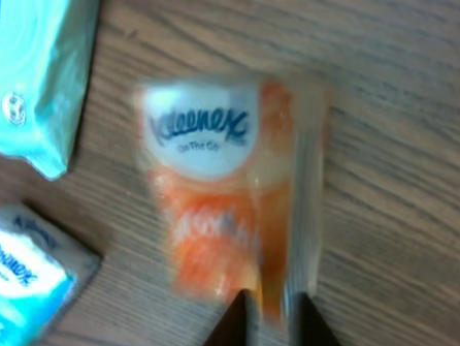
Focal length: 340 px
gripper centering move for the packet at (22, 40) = Left: 102 millimeters, up: 68 millimeters.
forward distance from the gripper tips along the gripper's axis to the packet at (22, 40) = 72 millimeters.
